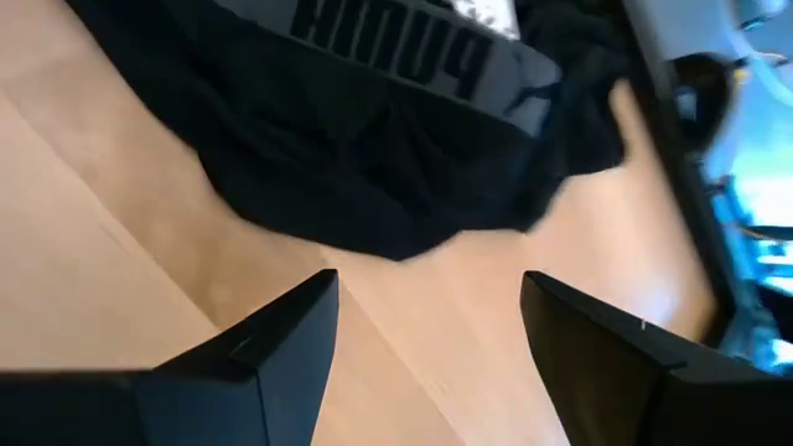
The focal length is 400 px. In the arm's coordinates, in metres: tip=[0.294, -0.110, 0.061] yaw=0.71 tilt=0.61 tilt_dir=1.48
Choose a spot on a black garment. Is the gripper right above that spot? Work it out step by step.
Black garment: at (367, 167)
Spot straight below the gripper: (340, 272)
Offset right in the image: about 0.002 m
Offset up in the image: about 0.043 m
Image right, in the arm's axes = (cos(yaw), sin(yaw)) = (cos(0.71), sin(0.71)) = (0.758, 0.652)
Image up, in the arm's axes = (-sin(yaw), cos(yaw)) = (-0.652, 0.758)
Move = offset right * image right + offset up * image up = 0.002 * (0.758, 0.652) + 0.043 * (-0.652, 0.758) = (-0.027, 0.034) m
New position = tip + move = (0.294, -0.110) + (-0.027, 0.034) = (0.267, -0.076) m
Length of the move = sqrt((-0.027)^2 + 0.034^2) = 0.043 m
Lined up (within 0.02 m)? 0.043 >= 0.02, so no
